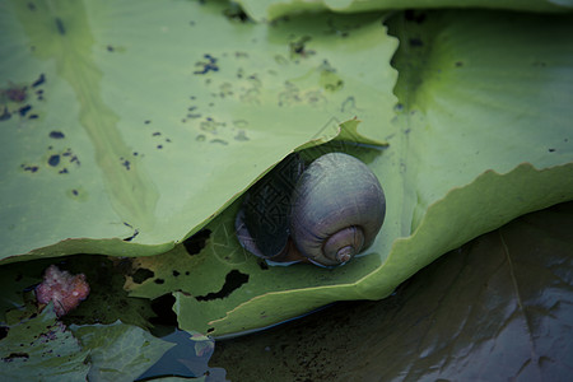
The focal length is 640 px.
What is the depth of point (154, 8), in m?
0.236
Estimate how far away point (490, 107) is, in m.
0.210
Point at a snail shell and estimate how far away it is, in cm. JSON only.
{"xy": [313, 212], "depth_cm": 19.2}
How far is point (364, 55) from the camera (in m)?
0.229
